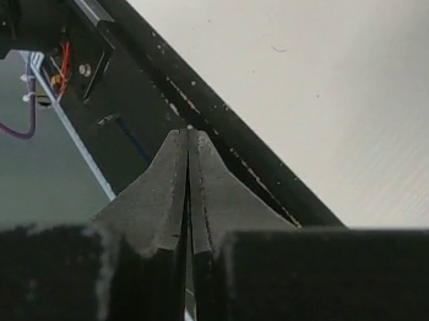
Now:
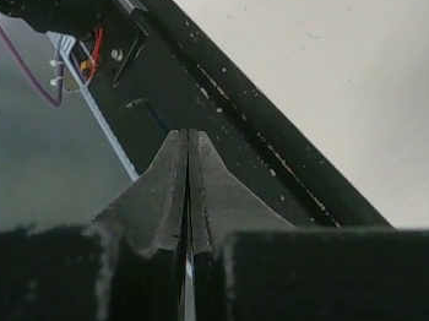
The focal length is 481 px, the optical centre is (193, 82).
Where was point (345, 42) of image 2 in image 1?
[310, 56]
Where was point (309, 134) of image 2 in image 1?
[280, 152]
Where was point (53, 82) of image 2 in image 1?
[25, 98]
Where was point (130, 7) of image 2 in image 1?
[96, 19]
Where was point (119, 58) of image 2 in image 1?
[87, 73]
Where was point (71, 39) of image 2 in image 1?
[39, 54]
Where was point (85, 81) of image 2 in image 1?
[56, 96]
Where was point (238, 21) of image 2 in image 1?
[203, 34]
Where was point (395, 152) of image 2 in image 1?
[366, 172]
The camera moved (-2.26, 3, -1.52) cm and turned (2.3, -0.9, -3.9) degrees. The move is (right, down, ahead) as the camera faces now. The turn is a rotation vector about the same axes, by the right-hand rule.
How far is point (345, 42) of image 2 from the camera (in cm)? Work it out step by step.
Match in image 1: (310, 56)
Lens distortion: small
Without the rotation = (310, 56) rotated by (-2.3, 0.9, 3.9) degrees = (319, 84)
Disparity in y = 84 − 42 = 42 px
Pixels from centre = 84 − 82 = 2 px
Depth = (focal length × move down − pixels from centre × move ahead) / disparity = (481 × 3 − 2 × (-1.52)) / 42 = (1443 − (-3.04)) / 42 = 1446.04 / 42 = 34.4 cm
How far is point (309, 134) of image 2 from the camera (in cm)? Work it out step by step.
Match in image 1: (280, 152)
Lens distortion: small
Without the rotation = (280, 152) rotated by (-2.3, 0.9, 3.9) degrees = (283, 178)
Disparity in y = 178 − 134 = 44 px
Pixels from centre = 178 − 82 = 96 px
Depth = (focal length × move down − pixels from centre × move ahead) / disparity = (481 × 3 − 96 × (-1.52)) / 44 = (1443 − (-145.92)) / 44 = 1588.92 / 44 = 36.1 cm
